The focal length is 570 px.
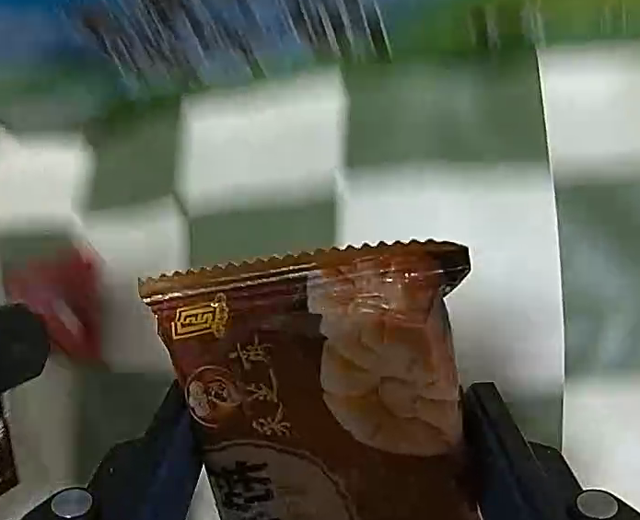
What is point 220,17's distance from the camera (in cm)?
22.9

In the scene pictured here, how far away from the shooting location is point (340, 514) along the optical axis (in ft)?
0.383

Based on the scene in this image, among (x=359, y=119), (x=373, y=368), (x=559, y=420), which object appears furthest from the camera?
(x=359, y=119)

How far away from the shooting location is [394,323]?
0.112 metres

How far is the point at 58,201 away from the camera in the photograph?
308mm

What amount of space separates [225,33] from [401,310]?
177mm

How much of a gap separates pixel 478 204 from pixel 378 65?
81 mm

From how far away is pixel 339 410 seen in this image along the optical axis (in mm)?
114

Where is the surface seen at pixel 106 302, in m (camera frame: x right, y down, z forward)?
(-0.110, 0.022, 0.282)

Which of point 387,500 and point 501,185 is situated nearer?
point 387,500

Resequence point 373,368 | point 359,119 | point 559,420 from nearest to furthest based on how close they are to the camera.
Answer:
point 373,368
point 559,420
point 359,119

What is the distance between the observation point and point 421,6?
21.1 cm

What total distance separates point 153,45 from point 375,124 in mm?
110

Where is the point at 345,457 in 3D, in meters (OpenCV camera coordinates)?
(0.005, 0.041, 0.115)

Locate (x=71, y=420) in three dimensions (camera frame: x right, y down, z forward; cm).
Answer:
(-13.2, 8.6, 27.9)

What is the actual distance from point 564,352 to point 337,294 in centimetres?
12.5

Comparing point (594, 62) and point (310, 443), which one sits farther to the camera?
point (594, 62)

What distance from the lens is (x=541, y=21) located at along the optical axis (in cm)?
20.7

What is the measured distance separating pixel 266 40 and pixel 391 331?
17.6 cm

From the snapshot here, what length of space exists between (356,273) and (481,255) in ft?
0.382

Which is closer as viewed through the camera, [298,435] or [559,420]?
[298,435]

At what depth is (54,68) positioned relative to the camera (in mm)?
266

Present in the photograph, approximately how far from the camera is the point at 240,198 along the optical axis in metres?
0.262
